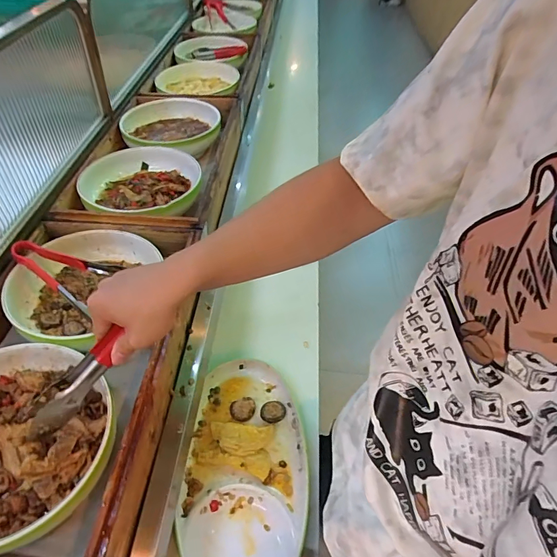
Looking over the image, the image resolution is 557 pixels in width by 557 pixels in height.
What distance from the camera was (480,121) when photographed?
28.9 cm

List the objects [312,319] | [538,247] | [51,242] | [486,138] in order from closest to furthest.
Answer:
[538,247], [486,138], [51,242], [312,319]

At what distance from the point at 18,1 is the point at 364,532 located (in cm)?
191.3

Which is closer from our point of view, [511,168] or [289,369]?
[511,168]

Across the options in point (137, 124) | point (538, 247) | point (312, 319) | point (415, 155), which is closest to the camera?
point (538, 247)

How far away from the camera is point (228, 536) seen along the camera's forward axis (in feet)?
1.670

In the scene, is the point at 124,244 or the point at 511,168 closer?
the point at 511,168

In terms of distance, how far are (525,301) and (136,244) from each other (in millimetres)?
590

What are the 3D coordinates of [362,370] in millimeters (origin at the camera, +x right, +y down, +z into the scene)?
(325, 375, 1605)

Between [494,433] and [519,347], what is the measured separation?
66 millimetres

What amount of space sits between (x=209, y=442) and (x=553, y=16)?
58.7 cm

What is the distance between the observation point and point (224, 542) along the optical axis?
50.4 cm

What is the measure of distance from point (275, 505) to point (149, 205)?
592 mm

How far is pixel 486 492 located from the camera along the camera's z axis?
0.261 m

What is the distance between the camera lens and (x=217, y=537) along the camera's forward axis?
0.506 meters

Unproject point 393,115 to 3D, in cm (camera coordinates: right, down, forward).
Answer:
(8.7, -12.5, 34.4)

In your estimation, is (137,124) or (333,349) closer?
(137,124)

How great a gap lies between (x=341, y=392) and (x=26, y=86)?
1374mm

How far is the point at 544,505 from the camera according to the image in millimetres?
193

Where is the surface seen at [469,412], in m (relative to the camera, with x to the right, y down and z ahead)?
(0.123, 0.090, 0.270)

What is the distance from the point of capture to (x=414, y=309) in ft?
1.031

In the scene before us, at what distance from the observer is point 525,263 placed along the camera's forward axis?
0.227 meters

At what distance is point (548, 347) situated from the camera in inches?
8.60
